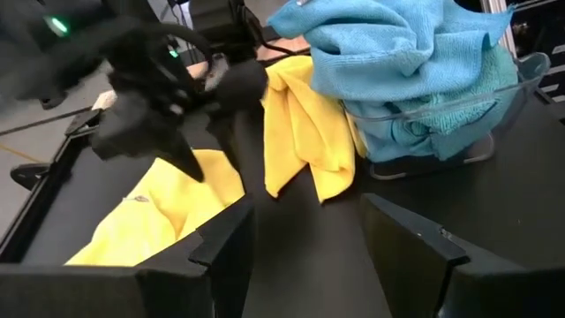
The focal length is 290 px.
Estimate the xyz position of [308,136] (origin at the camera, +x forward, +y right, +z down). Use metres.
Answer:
(0.367, 0.030, -0.033)

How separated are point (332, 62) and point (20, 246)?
0.503m

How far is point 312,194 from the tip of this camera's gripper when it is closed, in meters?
0.233

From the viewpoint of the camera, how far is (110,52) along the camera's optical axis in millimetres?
220

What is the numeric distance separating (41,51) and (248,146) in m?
0.275

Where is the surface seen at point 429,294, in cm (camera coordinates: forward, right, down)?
(6.4, 3.3, 3.0)

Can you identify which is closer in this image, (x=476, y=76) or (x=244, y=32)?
(x=476, y=76)

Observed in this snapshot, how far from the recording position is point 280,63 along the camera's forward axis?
42.1 centimetres

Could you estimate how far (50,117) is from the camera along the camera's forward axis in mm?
2633

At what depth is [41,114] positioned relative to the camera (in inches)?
107.65

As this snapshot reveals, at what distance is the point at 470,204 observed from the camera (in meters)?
0.283

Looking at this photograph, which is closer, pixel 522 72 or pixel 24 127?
pixel 522 72

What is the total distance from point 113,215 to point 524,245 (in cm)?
43.2

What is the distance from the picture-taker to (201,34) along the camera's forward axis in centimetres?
41.5

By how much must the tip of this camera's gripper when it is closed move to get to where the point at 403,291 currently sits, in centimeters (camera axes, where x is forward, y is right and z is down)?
(-3.3, 2.2, 1.6)

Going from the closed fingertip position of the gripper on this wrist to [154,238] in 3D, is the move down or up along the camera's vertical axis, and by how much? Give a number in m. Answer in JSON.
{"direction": "down", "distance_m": 0.066}

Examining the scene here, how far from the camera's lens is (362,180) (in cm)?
33.4

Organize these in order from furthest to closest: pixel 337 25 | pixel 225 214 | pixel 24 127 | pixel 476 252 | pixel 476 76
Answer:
pixel 24 127 → pixel 337 25 → pixel 476 76 → pixel 225 214 → pixel 476 252

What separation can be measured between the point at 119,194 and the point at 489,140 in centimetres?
49.8

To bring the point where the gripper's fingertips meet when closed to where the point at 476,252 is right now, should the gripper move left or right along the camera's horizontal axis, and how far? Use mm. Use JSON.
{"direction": "right", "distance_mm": 33}

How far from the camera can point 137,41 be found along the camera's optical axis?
230mm

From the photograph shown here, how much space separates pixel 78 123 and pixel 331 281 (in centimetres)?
57.9

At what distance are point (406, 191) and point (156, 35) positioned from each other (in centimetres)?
28.8

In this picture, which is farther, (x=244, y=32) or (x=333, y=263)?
(x=244, y=32)

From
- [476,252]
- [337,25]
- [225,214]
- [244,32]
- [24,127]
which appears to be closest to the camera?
[476,252]

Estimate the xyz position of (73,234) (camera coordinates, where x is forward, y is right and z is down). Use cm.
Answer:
(40.4, -30.1, 10.3)

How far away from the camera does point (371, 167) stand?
1.105 feet
